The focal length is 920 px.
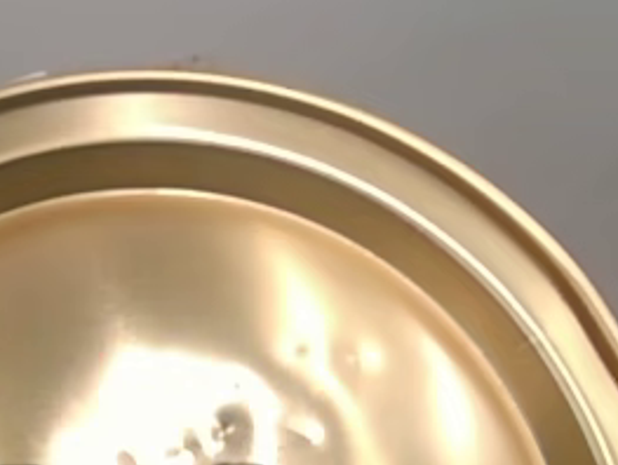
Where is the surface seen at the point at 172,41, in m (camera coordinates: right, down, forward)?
(-0.043, -0.060, 0.286)

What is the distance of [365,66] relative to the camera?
32.4cm

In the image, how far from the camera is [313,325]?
158 mm

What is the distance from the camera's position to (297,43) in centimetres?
30.7

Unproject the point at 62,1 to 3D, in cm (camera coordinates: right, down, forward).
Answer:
(-7.2, -6.7, 26.3)

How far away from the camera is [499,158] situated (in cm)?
37.2

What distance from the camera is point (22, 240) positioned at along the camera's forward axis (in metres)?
0.16

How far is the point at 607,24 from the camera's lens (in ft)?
1.20

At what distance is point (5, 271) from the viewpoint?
0.15m

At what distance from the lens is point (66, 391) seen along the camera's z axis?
0.490 feet

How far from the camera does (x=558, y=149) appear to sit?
0.39 metres

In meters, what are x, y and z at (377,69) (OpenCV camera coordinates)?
(0.023, -0.057, 0.326)

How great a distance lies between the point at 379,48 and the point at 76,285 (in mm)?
194
